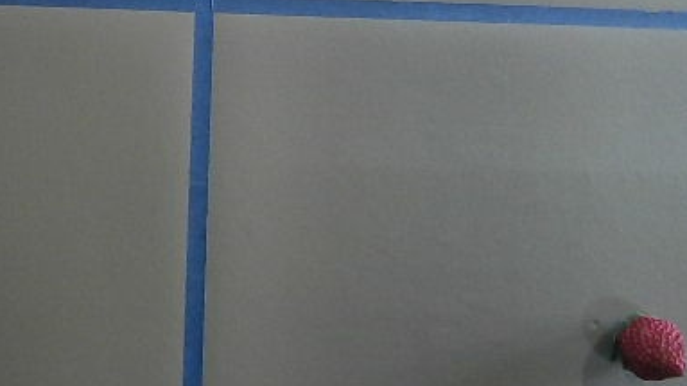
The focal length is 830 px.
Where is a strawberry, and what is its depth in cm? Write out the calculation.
Location: (653, 347)
Edge pixels: (652, 316), (652, 379)
Apparent size = 379 - 316 = 63 px
True size ≈ 3.0 cm
Distance from the camera = focal length * true size / apparent size = 830 * 3.0 / 63 = 39.5 cm
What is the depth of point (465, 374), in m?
0.426
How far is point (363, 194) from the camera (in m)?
0.430
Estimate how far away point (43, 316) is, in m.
0.420
